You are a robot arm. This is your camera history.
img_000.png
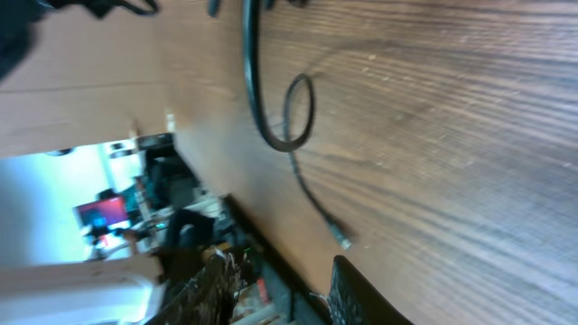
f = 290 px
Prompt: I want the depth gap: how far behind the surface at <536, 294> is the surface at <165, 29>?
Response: The surface at <165, 29> is farther by 530 millimetres.

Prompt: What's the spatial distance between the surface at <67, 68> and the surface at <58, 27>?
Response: It's about 90 millimetres.

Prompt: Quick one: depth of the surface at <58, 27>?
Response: I'd say 673 millimetres.

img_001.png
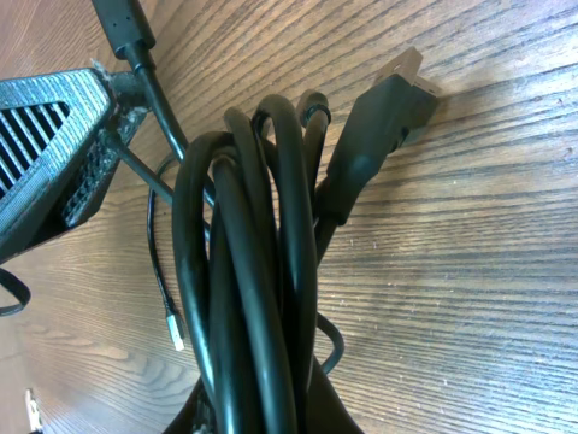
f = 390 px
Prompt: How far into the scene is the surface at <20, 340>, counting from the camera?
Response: I'd say 708 millimetres.

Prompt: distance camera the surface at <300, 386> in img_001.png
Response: 67 millimetres from the camera.

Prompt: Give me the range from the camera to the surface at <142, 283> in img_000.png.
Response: Estimated at 331 millimetres.

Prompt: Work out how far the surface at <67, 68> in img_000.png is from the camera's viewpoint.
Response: The depth is 701 millimetres.

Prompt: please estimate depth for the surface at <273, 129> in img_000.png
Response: Roughly 355 millimetres from the viewpoint.

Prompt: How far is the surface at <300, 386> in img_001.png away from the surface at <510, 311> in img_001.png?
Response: roughly 125 millimetres

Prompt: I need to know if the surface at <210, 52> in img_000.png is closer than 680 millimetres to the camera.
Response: yep

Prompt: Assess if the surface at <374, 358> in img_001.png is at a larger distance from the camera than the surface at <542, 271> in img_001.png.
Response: yep

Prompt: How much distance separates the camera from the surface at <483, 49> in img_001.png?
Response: The depth is 146 millimetres.

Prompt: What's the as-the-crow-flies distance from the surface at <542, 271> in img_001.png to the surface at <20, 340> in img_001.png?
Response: Around 843 millimetres.

